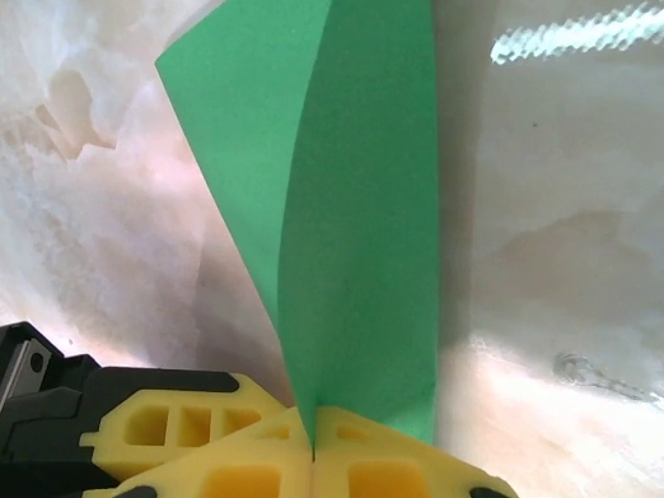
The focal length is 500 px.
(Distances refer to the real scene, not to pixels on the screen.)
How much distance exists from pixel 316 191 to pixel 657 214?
0.169 ft

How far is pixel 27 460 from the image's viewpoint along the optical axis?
11.3cm

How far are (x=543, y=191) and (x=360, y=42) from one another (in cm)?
3.8

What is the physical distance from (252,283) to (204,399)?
0.105ft

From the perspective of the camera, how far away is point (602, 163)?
74 millimetres

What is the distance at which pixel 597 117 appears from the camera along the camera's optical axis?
72 mm

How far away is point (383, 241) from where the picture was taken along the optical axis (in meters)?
0.093

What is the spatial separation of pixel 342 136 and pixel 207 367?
111mm

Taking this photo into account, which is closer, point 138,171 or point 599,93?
point 599,93

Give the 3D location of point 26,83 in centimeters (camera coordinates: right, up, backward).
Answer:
(-10.4, 5.6, -16.4)

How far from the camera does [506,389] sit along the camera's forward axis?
0.326ft

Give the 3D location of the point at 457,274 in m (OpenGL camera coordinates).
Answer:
(0.024, -0.005, -0.096)

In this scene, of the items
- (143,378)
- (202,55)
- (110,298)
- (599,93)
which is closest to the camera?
(599,93)

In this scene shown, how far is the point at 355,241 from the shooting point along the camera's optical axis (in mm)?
91

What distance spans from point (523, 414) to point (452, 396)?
0.015m

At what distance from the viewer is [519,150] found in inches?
3.16

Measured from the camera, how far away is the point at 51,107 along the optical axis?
0.161 meters

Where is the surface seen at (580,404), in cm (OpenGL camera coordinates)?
(4.5, -2.8, -9.2)

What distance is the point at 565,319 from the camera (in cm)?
8.7

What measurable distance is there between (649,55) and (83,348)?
0.786 feet

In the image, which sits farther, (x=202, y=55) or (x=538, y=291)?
(x=202, y=55)

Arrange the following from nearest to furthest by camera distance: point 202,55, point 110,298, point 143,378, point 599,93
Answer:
point 599,93 < point 202,55 < point 143,378 < point 110,298

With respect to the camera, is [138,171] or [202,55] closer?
[202,55]
